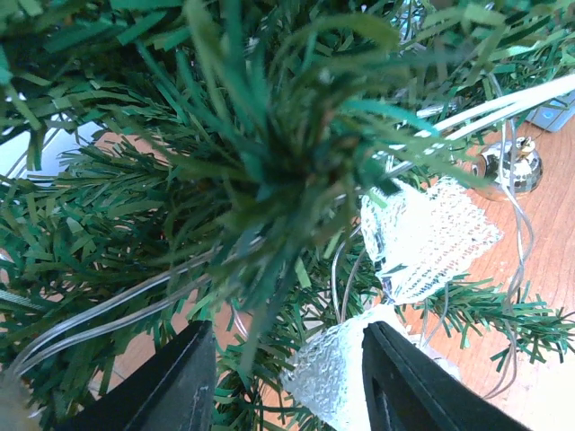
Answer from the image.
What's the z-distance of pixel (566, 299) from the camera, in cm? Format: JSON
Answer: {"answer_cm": 29.2}
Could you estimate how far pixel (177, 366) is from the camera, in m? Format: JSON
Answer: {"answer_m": 0.069}
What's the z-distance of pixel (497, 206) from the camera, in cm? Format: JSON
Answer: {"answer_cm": 33.9}
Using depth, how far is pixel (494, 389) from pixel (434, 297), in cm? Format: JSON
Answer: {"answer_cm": 16.2}
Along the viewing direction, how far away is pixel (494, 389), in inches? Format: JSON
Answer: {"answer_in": 10.6}
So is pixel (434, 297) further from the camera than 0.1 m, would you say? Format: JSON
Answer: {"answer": true}
